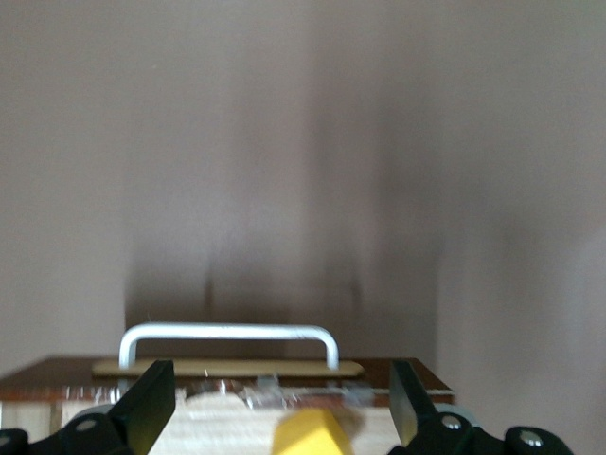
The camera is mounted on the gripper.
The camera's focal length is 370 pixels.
estimated depth of the surface at x=26, y=417 ... 26.0 centimetres
Euclidean the surface at x=448, y=429–the surface at x=26, y=417 ... 29.8 centimetres
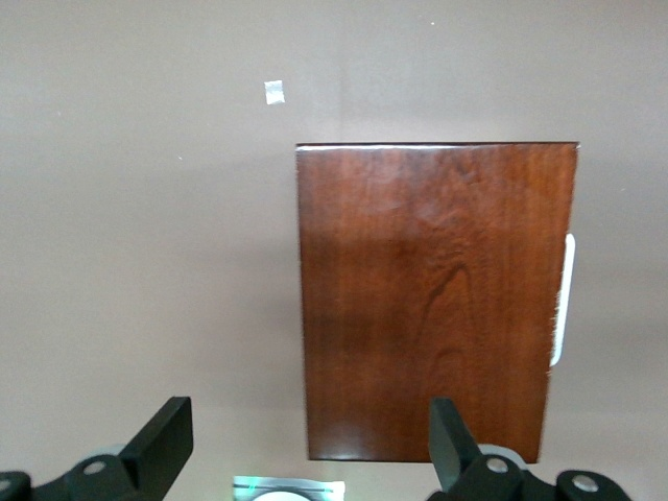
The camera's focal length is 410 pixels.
estimated depth of the surface at x=225, y=92 ... 56.2 centimetres
Euclidean the surface at x=553, y=468–the surface at x=650, y=217 ... 43.5 centimetres
